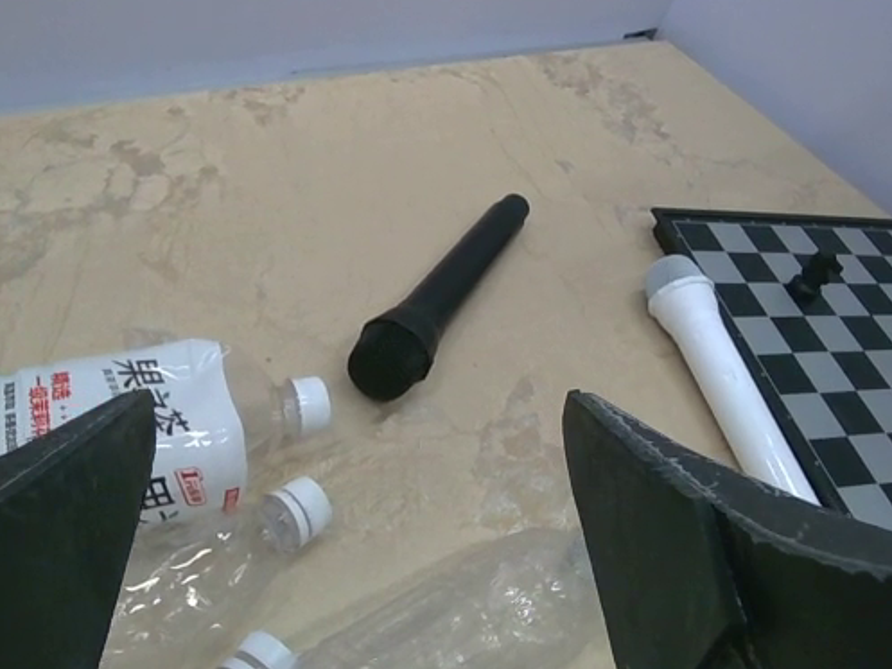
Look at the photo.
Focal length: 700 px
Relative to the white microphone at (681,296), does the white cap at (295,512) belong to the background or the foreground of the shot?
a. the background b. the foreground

b.

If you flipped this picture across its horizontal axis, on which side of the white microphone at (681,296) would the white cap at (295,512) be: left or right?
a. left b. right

a.

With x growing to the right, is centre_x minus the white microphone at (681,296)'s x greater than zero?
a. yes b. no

b.

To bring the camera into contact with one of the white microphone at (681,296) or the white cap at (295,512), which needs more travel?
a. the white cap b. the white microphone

b.

